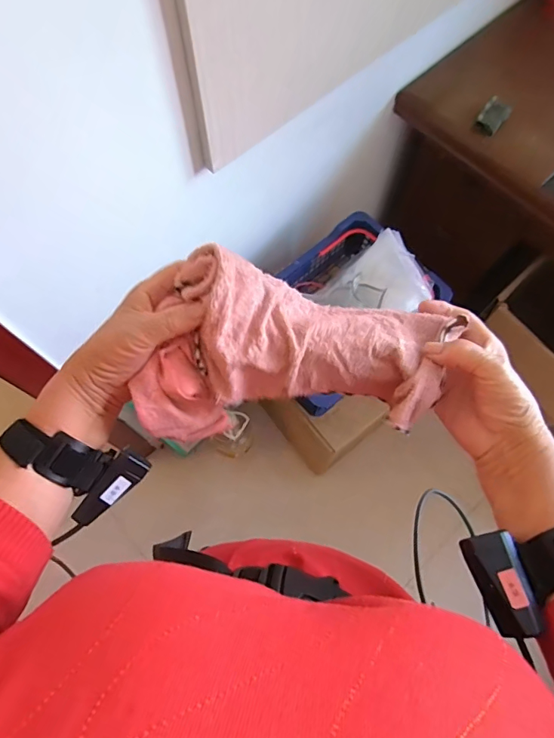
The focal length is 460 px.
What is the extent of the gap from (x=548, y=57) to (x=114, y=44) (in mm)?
1026

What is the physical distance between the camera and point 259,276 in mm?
368

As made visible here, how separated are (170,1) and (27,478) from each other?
0.486 m

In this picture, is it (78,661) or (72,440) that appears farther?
(72,440)

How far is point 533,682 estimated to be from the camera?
263 mm

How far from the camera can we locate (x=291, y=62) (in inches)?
25.64

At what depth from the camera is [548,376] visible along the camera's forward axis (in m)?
1.056

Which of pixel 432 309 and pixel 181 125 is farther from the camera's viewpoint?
pixel 181 125

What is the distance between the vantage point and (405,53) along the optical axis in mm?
832

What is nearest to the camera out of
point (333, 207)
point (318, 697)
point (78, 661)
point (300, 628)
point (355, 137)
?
point (318, 697)

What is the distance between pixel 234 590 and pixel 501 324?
988mm

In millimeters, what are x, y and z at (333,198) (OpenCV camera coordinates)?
(129, -387, 1049)

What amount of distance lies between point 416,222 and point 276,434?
77.3cm

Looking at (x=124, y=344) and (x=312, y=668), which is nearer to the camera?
(x=312, y=668)

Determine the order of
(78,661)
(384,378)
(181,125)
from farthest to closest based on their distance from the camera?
(181,125), (384,378), (78,661)

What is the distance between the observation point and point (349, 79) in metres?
0.783

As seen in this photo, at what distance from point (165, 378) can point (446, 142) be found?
0.838m

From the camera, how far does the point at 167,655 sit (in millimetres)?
224

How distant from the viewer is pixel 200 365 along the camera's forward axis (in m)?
0.370

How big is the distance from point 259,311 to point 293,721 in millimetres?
258

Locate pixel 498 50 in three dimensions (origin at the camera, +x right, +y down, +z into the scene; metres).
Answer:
(0.511, -0.736, 1.070)

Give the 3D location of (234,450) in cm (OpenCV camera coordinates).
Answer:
(-13.0, 25.0, 141.6)

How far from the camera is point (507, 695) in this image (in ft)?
0.785
